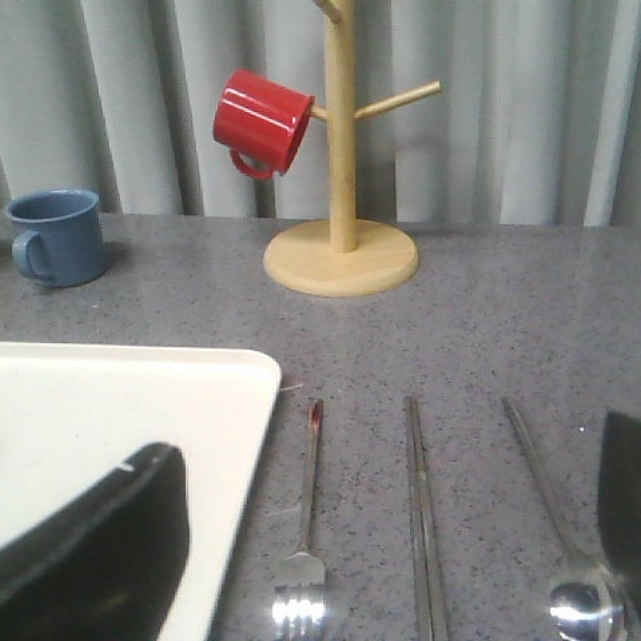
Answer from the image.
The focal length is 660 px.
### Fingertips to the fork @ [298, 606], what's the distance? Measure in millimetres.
roughly 237 millimetres

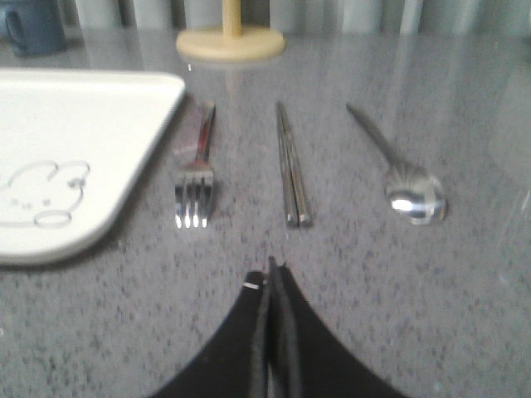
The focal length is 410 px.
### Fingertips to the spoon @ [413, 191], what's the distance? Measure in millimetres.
roughly 182 millimetres

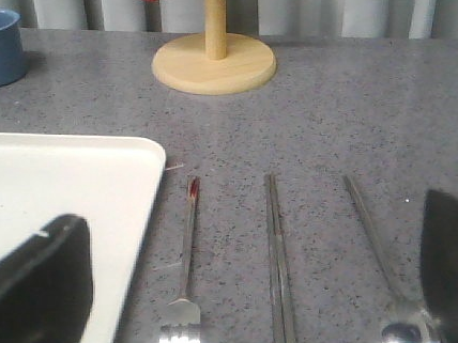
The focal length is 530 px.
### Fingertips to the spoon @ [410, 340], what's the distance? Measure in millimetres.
roughly 253 millimetres

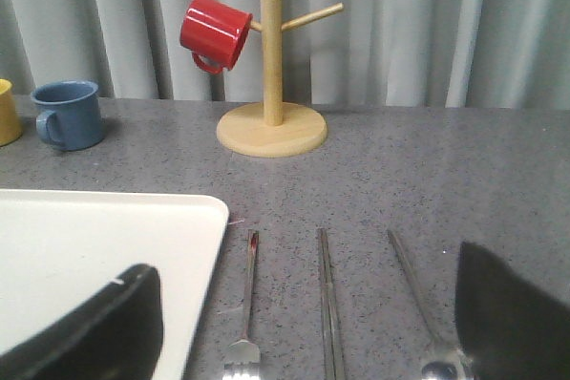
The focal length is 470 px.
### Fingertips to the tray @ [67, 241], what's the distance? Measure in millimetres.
roughly 389 millimetres

